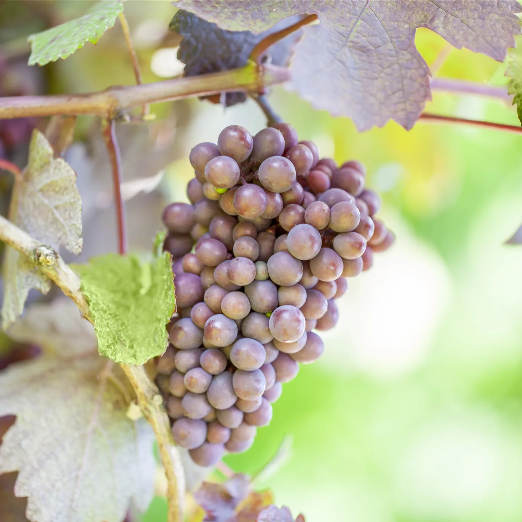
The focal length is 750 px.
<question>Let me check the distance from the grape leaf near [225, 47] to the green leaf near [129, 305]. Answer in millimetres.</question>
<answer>approx. 129 millimetres</answer>
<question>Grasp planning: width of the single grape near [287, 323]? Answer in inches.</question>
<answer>approx. 0.6 inches</answer>
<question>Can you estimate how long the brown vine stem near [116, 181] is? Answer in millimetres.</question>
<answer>approx. 64 millimetres</answer>
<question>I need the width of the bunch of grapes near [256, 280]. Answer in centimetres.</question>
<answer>approx. 7.5 centimetres</answer>
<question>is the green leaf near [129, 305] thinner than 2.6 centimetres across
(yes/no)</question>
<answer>no</answer>
